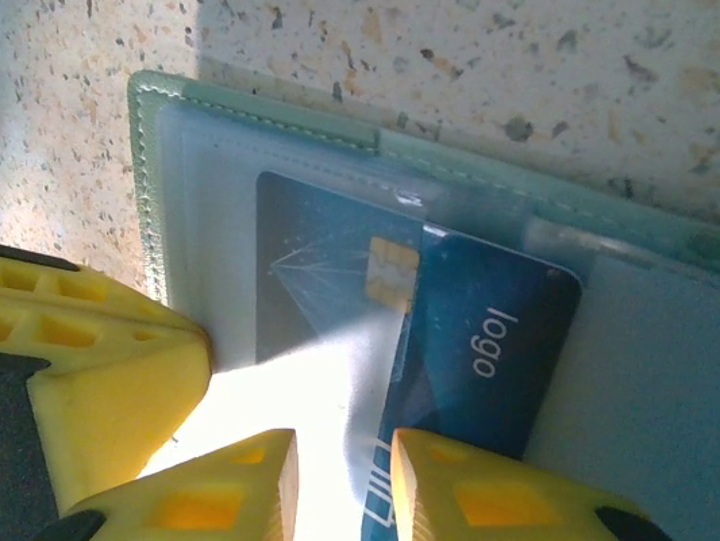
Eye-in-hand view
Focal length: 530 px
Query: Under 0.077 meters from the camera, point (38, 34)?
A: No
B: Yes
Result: A
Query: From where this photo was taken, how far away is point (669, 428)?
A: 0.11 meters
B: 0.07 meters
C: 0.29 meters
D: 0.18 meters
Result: B
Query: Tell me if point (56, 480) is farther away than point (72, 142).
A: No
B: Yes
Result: A
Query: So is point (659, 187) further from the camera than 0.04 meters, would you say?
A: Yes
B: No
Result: A
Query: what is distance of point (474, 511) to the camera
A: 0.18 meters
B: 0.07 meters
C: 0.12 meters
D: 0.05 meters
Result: B
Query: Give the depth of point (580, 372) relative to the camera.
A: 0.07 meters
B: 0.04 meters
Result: A
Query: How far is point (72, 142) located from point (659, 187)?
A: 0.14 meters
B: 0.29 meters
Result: A
